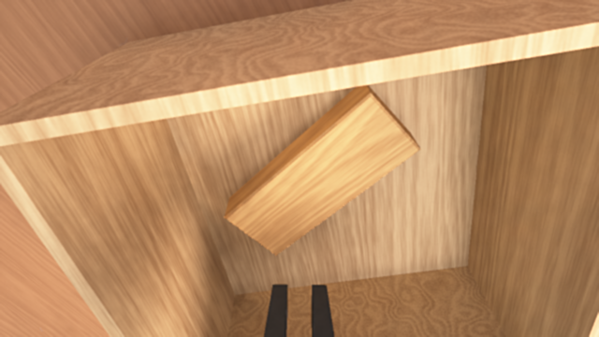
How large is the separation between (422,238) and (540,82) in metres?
0.102

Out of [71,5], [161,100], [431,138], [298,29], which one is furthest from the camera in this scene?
[431,138]

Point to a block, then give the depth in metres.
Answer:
(322, 170), 0.149 metres

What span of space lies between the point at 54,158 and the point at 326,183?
0.096 metres

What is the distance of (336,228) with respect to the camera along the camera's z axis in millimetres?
187

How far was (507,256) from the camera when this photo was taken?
5.94 inches

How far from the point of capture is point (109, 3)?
134 mm

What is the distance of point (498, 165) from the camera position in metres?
0.147

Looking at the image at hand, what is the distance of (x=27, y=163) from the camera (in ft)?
0.263

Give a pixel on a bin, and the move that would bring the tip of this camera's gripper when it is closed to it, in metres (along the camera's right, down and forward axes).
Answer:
(387, 253), offset (0.048, -0.004, 0.055)

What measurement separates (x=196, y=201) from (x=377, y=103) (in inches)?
3.82

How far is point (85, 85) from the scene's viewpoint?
8.8 centimetres

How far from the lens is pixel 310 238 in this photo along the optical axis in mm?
190

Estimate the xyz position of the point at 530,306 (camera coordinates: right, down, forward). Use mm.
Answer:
(88, 53, 138)

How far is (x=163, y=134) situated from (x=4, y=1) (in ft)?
0.239

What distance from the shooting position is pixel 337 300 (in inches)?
7.76

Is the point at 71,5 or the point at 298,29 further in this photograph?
the point at 71,5

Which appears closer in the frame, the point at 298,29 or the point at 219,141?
the point at 298,29

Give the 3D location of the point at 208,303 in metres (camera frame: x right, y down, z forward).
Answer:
(-0.043, 0.064, 0.170)
